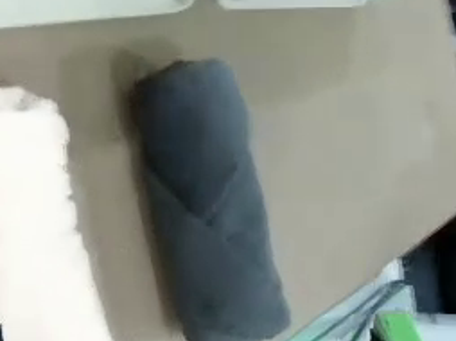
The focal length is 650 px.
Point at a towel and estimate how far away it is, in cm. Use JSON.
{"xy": [189, 113], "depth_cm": 44.0}
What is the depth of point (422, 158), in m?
0.81
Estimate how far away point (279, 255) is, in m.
0.57
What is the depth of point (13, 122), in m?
0.34
